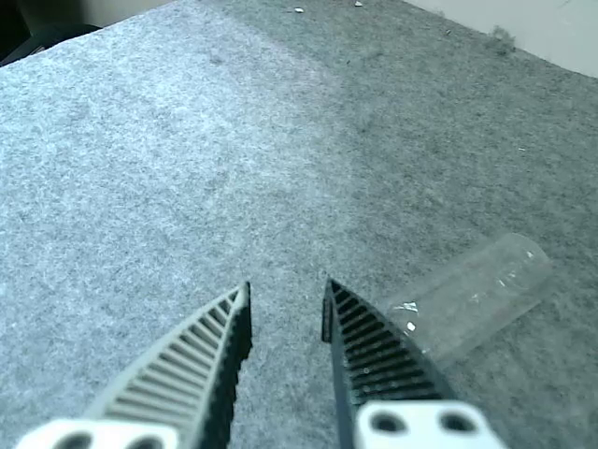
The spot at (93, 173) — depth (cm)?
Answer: 29.1 cm
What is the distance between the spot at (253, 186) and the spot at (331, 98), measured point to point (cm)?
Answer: 11.7 cm
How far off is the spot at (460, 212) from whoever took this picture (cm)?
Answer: 28.1 cm
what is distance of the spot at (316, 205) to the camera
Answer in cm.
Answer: 28.0 cm
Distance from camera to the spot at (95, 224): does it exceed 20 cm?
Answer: Yep
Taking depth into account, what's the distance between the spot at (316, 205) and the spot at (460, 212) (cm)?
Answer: 9.6 cm
